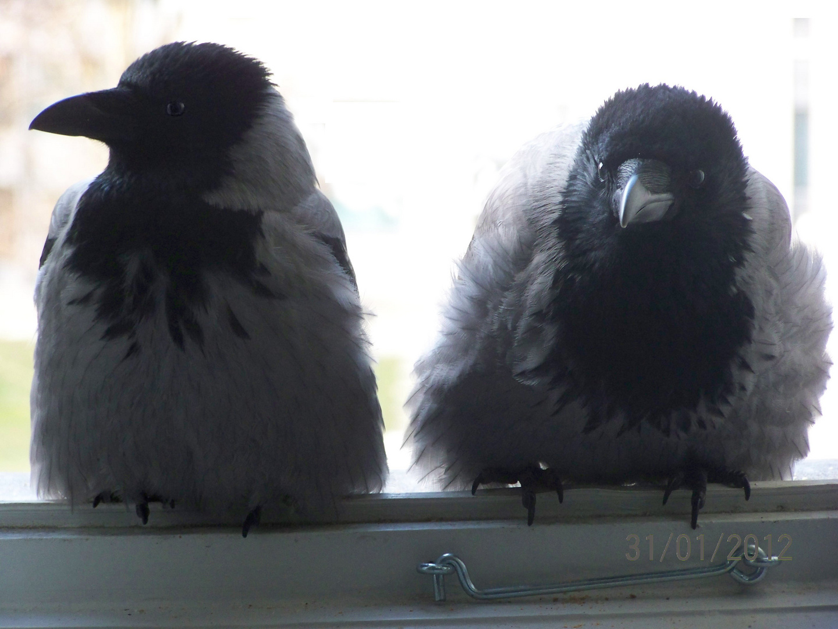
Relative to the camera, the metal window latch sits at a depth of 56.6 cm.
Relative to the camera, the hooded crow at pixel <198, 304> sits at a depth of 56.4 cm.
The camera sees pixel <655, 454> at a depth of 61.6 cm.
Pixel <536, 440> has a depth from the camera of 62.4 cm.
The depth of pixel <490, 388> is 62.2 cm.
